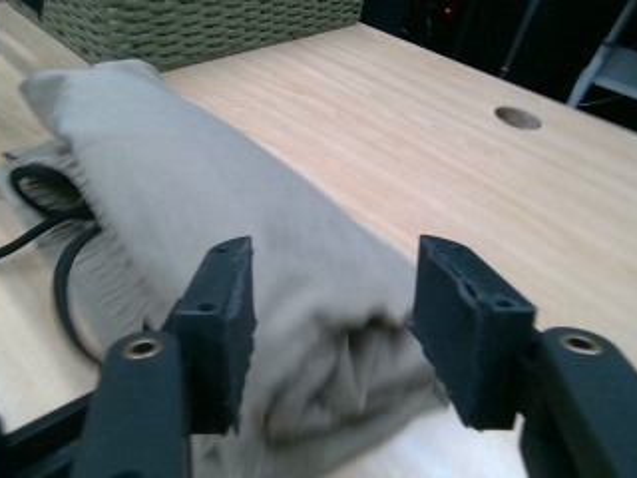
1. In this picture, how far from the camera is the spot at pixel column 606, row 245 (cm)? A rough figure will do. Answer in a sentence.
The distance between the lens and the spot at pixel column 606, row 245 is 33 cm.
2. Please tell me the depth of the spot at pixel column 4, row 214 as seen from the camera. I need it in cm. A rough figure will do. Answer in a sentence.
The spot at pixel column 4, row 214 appears at a camera distance of 26 cm.
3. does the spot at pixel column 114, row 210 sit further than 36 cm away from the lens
No
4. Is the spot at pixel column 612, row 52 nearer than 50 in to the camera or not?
No
